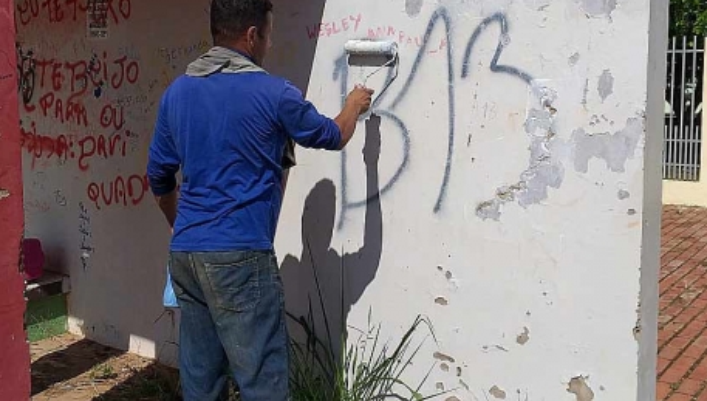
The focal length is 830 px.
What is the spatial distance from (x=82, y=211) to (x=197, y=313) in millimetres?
2547

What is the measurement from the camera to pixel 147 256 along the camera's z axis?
481 centimetres

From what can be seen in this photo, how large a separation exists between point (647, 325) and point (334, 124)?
1347mm

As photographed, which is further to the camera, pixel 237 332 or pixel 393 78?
pixel 393 78

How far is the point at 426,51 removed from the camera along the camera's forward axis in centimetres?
344

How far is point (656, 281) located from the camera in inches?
121

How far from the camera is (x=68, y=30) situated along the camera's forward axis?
515cm

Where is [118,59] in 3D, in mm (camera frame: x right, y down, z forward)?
(-1361, -815, 4837)

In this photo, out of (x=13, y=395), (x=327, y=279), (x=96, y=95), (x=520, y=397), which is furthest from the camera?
(x=96, y=95)

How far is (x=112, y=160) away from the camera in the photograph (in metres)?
4.98

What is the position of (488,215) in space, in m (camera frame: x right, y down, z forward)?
(0.53, 0.06, 3.30)

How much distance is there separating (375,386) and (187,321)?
1070mm

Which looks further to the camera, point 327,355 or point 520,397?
point 327,355

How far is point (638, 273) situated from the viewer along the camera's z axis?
2905mm

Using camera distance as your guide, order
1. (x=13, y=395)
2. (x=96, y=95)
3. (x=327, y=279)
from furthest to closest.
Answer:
(x=96, y=95)
(x=327, y=279)
(x=13, y=395)

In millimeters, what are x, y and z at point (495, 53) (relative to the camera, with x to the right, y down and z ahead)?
(553, -571, 3227)

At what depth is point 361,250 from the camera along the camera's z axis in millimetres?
3766

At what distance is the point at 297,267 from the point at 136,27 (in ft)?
5.66

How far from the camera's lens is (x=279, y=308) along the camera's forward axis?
291cm

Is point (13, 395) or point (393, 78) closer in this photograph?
point (13, 395)

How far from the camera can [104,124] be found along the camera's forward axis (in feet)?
16.3

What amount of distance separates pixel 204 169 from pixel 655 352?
1.79 m

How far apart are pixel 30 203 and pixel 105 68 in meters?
1.25
